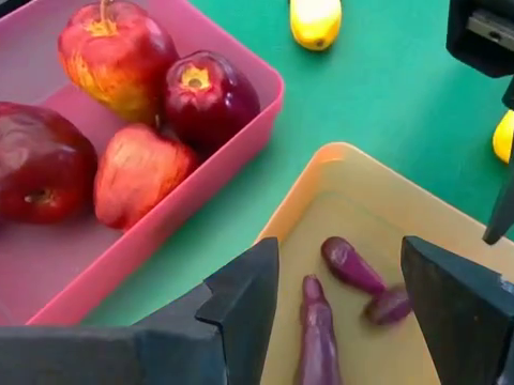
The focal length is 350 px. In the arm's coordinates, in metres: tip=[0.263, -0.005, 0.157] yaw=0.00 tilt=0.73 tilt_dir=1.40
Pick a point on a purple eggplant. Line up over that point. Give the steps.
Purple eggplant: pixel (349, 267)
Where the gripper would land: (288, 298)
Offset right in the picture ≈ 0.045 m
Offset up in the picture ≈ 0.021 m
Picture right, in the arm's axes = (cos(yaw), sin(yaw)) = (cos(0.00), sin(0.00)) = (1.000, 0.000)
Picture up, in the arm's axes = (-sin(yaw), cos(yaw)) = (0.000, 1.000)
Move = offset right × picture right + offset up × picture up = 0.045 × (1.000, 0.000) + 0.021 × (0.000, 1.000) = (0.045, 0.021) m
Goal = tip + move = (0.263, -0.005) + (0.045, 0.021) = (0.308, 0.016) m
Length of the move = √(0.045² + 0.021²) = 0.050 m
Already lined up (within 0.02 m)? 0.050 ≥ 0.02, so no
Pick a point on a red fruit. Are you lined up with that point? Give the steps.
Red fruit: pixel (28, 165)
Where the gripper would land: (288, 298)
Offset right in the picture ≈ -0.168 m
Offset up in the picture ≈ 0.073 m
Picture right, in the arm's axes = (cos(yaw), sin(yaw)) = (cos(0.00), sin(0.00)) = (1.000, 0.000)
Picture up, in the arm's axes = (-sin(yaw), cos(yaw)) = (0.000, 1.000)
Move = offset right × picture right + offset up × picture up = -0.168 × (1.000, 0.000) + 0.073 × (0.000, 1.000) = (-0.168, 0.073) m
Goal = tip + move = (0.263, -0.005) + (-0.168, 0.073) = (0.095, 0.068) m
Length of the move = √((-0.168)² + 0.073²) = 0.183 m
Lined up (within 0.02 m)? 0.183 ≥ 0.02, so no
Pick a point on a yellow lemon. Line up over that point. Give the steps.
Yellow lemon: pixel (326, 20)
Where the gripper would land: (288, 298)
Offset right in the picture ≈ 0.027 m
Offset up in the picture ≈ 0.236 m
Picture right, in the arm's axes = (cos(yaw), sin(yaw)) = (cos(0.00), sin(0.00)) = (1.000, 0.000)
Picture up, in the arm's axes = (-sin(yaw), cos(yaw)) = (0.000, 1.000)
Move = offset right × picture right + offset up × picture up = 0.027 × (1.000, 0.000) + 0.236 × (0.000, 1.000) = (0.027, 0.236) m
Goal = tip + move = (0.263, -0.005) + (0.027, 0.236) = (0.290, 0.231) m
Length of the move = √(0.027² + 0.236²) = 0.238 m
Already lined up (within 0.02 m)? 0.238 ≥ 0.02, so no
